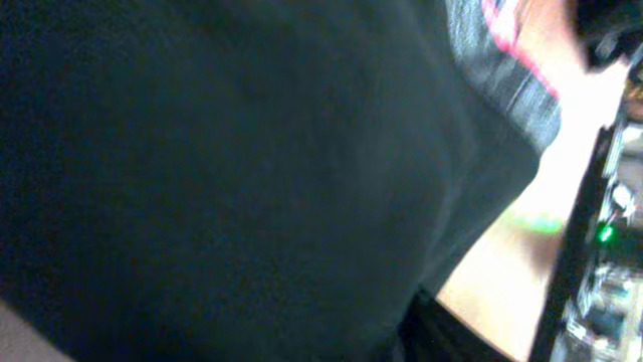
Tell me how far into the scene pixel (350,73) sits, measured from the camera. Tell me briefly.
Relative to the camera, pixel (350,73) sits at a depth of 5.2 in.
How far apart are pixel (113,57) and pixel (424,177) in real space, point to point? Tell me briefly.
The estimated distance from pixel (424,177) to pixel (113,57) is 4.7 in.
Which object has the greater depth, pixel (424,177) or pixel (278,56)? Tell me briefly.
Out of pixel (424,177) and pixel (278,56), the one further from the camera is pixel (424,177).
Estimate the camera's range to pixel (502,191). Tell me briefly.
The distance between the lens and pixel (502,191) is 6.2 in.
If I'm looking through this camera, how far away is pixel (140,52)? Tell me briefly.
Pixel (140,52) sits 3.8 in from the camera.
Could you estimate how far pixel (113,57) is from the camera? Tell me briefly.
Pixel (113,57) is at a depth of 3.6 in.
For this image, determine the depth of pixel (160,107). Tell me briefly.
Relative to the camera, pixel (160,107) sits at a depth of 3.8 in.
